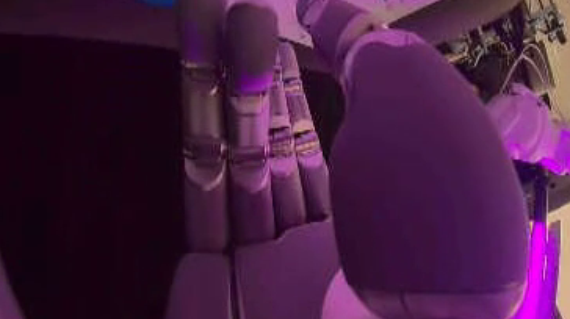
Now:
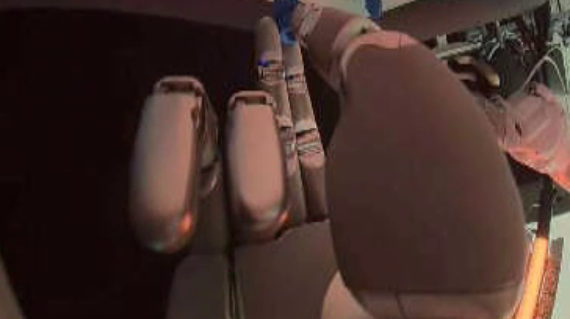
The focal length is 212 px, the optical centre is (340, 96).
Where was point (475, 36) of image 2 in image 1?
[461, 46]
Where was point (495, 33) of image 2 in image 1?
[479, 40]
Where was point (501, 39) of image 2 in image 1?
[485, 45]
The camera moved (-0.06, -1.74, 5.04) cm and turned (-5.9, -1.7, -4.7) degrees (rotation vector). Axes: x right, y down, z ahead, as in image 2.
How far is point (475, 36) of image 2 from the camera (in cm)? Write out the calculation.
Match in image 1: (461, 46)
Lens distortion: too large to triangulate
Depth: about 143.0 cm
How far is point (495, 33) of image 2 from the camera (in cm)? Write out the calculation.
Match in image 1: (479, 40)
Lens distortion: too large to triangulate
Depth: about 117.4 cm
